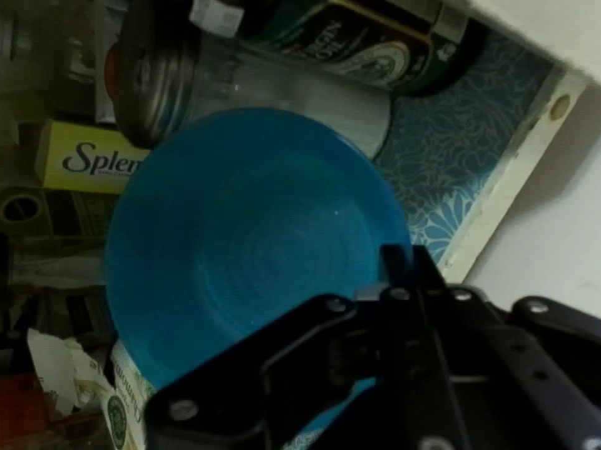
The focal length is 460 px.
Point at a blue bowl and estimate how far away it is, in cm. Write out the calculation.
Pixel: (260, 214)
Endpoints: (107, 289), (370, 163)
Size in the image = √((370 − 107)² + (289 − 163)²) = 292 px
Physical size ≈ 11.7 cm
Distance from the camera = focal length × physical size / size in the image = 460 × 11.7 / 292 = 18.4 cm
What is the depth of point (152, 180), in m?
0.187
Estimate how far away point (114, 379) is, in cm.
28.4
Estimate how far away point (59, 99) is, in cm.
32.9
